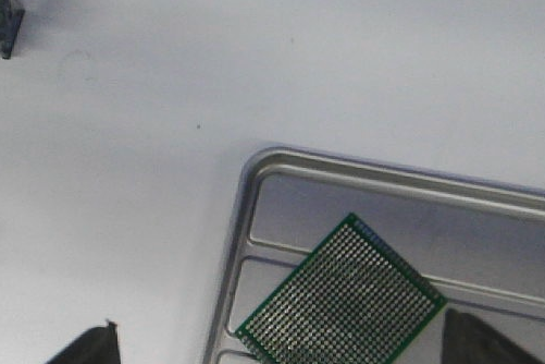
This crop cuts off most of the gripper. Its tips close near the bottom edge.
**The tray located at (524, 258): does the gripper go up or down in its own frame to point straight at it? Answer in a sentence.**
To aim directly at the tray located at (524, 258), the end effector must shift, in its own frame, down.

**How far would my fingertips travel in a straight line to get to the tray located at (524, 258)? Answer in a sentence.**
From the end effector fingertips to the tray it is 0.167 metres.

